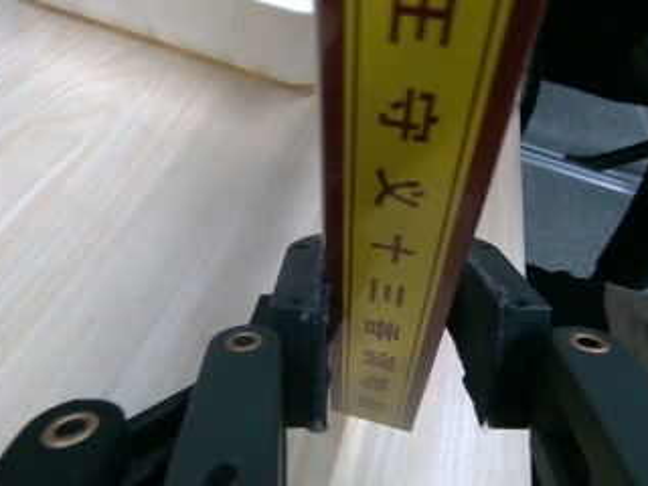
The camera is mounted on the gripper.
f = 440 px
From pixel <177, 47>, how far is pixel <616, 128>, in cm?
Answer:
Estimated: 159.5 cm.
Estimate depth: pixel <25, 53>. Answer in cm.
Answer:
It's roughly 26.1 cm from the lens.
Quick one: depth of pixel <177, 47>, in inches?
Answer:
11.2 in, roughly.
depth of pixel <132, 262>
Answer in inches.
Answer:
7.3 in from the camera.
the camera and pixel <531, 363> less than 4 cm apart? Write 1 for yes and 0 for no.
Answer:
0
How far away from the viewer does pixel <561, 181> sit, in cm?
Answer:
I'd say 122.2 cm.
